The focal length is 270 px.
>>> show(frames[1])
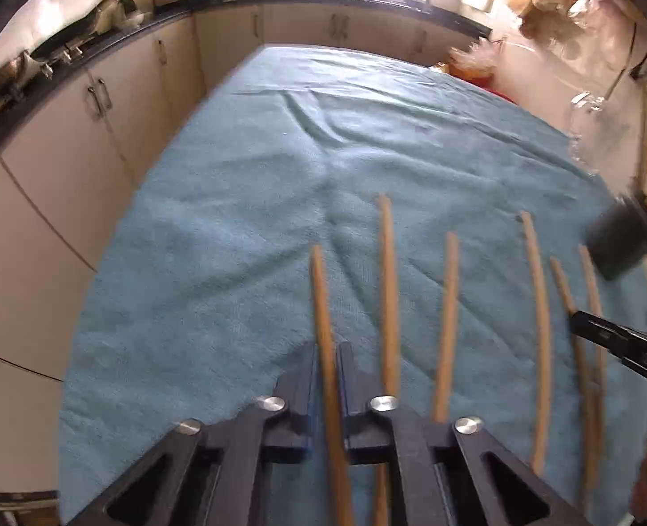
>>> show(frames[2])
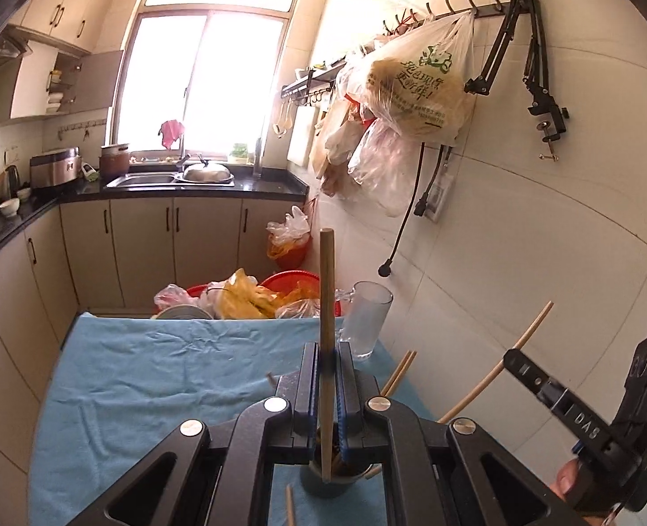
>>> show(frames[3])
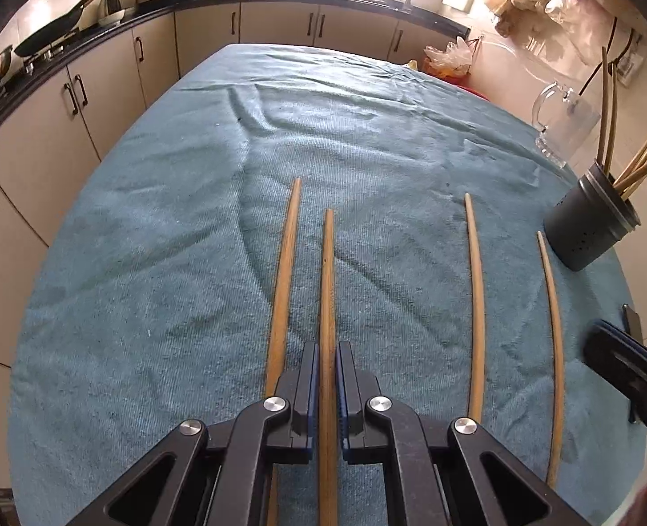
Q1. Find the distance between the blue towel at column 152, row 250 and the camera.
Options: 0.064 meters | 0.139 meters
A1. 0.139 meters

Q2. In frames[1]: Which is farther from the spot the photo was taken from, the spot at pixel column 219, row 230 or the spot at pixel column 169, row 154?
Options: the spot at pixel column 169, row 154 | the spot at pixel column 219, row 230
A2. the spot at pixel column 169, row 154

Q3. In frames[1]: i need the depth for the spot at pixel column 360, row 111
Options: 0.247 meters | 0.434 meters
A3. 0.247 meters

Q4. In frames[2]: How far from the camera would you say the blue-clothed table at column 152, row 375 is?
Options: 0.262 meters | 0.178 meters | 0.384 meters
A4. 0.384 meters

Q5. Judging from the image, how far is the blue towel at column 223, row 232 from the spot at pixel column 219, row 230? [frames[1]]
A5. 0.003 meters

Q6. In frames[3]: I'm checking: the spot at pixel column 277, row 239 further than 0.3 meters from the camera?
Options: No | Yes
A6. No

